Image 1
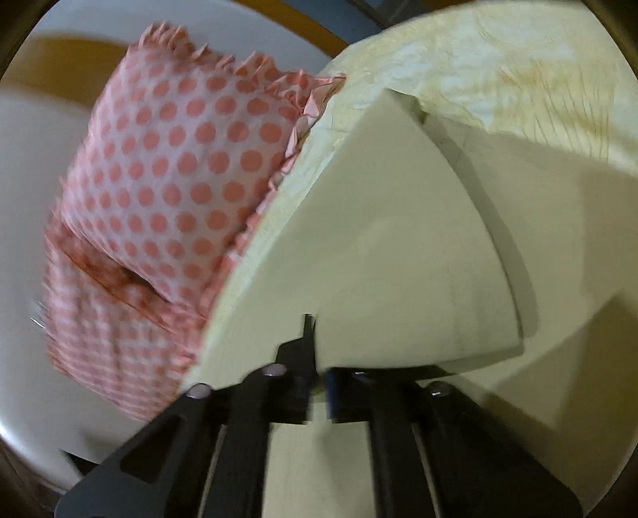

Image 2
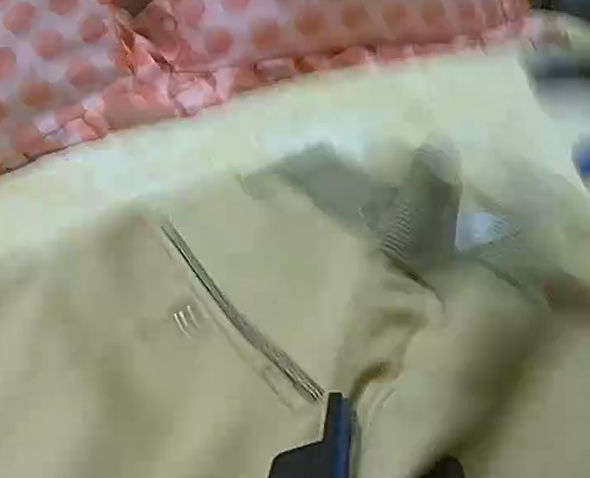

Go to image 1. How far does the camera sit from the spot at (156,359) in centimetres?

38.5 cm.

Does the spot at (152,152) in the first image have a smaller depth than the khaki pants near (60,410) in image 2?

No.

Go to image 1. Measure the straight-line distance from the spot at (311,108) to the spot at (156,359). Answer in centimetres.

51.3 cm.

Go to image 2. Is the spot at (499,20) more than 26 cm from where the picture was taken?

Yes.

